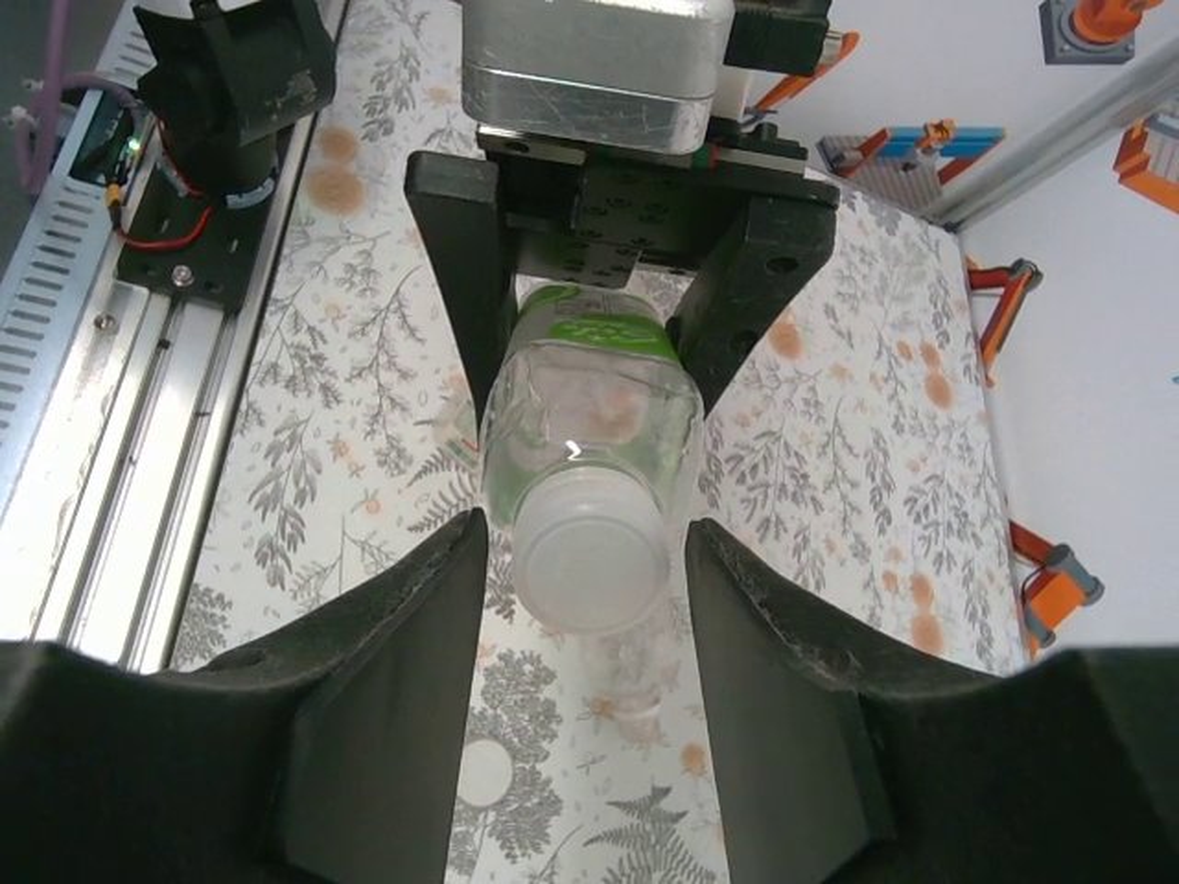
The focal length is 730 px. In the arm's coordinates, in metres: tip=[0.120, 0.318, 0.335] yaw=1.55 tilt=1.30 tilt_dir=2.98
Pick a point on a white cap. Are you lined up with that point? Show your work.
White cap: pixel (590, 555)
Going straight down, the gripper lands at: (582, 533)
Error right in the picture ≈ 0.003 m
Error up in the picture ≈ -0.004 m
Picture right, in the arm's axes = (cos(yaw), sin(yaw)) = (cos(1.55), sin(1.55)) = (0.021, 1.000)
Picture up, in the arm's axes = (-sin(yaw), cos(yaw)) = (-1.000, 0.021)
Move = error right × picture right + error up × picture up = 0.003 × (0.021, 1.000) + (-0.004) × (-1.000, 0.021) = (0.004, 0.003) m
Target = tip + move = (0.120, 0.318) + (0.004, 0.003) = (0.124, 0.321) m
Length of the move = √(0.004² + 0.003²) = 0.005 m
Lined up (within 0.02 m)? 0.005 < 0.02, so yes
